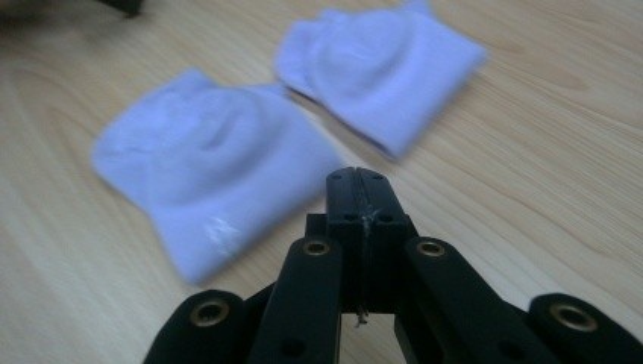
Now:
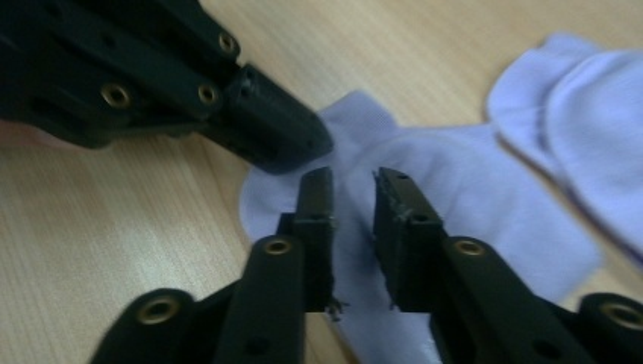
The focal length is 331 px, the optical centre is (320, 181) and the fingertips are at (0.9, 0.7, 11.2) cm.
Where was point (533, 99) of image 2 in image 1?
[301, 53]
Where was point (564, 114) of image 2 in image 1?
[317, 57]
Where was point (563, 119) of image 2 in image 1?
[316, 60]
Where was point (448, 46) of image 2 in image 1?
[250, 29]
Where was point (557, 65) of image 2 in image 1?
[317, 28]
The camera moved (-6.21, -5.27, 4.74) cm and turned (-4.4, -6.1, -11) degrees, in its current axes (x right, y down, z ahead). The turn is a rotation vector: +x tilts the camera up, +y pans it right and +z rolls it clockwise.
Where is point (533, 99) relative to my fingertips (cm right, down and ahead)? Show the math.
Match in image 1: (301, 53)
Lens distortion: small
Corrected for the turn = (301, 53) rotated by (4.4, 6.1, 11) degrees = (364, 25)
Shift in x = 364 - 533 = -169 px
Pixels from centre = 364 - 320 = 44 px
Depth = (focal length × move right - pixels from centre × move ahead) / shift = (331 × (-6.21) - 44 × 4.74) / (-169) = (-2055.51 - 208.56) / (-169) = -2264.07 / (-169) = 13.4 cm
Right of the camera = (x - centre x) × depth / focal length = (533 - 320) × 13.4 / 331 = 8.6 cm
Down from the camera = (y - centre y) × depth / focal length = (99 - 181) × 13.4 / 331 = -3.3 cm
Offset = (right, down, depth) - fingertips = (8.6, -3.3, 13.4) - (0.9, 0.7, 11.2) = (7.7, -4.0, 2.2) cm
Would closing now pinch that exact spot? no
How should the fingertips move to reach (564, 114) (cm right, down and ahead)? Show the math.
Match in image 1: (317, 57)
Lens distortion: small
Corrected for the turn = (317, 57) rotated by (4.4, 6.1, 11) degrees = (380, 31)
Shift in x = 380 - 564 = -184 px
Pixels from centre = 380 - 320 = 60 px
Depth = (focal length × move right - pixels from centre × move ahead) / shift = (331 × (-6.21) - 60 × 4.74) / (-184) = (-2055.51 - 284.4) / (-184) = -2339.91 / (-184) = 12.7 cm
Right of the camera = (x - centre x) × depth / focal length = (564 - 320) × 12.7 / 331 = 9.4 cm
Down from the camera = (y - centre y) × depth / focal length = (114 - 181) × 12.7 / 331 = -2.6 cm
Offset = (right, down, depth) - fingertips = (9.4, -2.6, 12.7) - (0.9, 0.7, 11.2) = (8.5, -3.3, 1.5) cm
Would closing now pinch that exact spot? no
